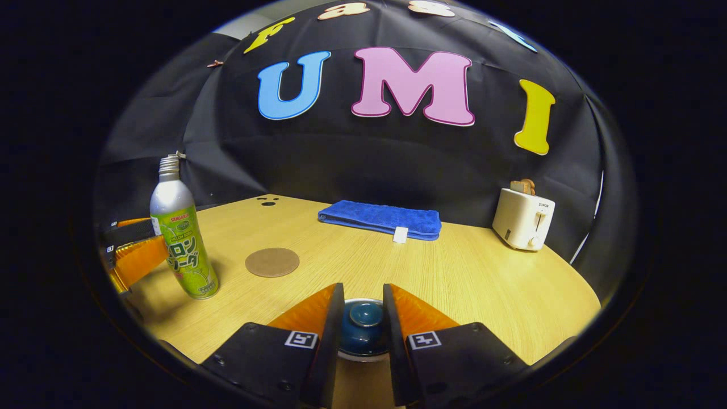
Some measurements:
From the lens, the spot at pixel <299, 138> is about 60.7 cm away.
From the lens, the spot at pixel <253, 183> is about 75.2 cm away.
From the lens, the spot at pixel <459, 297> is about 22.6 cm away.
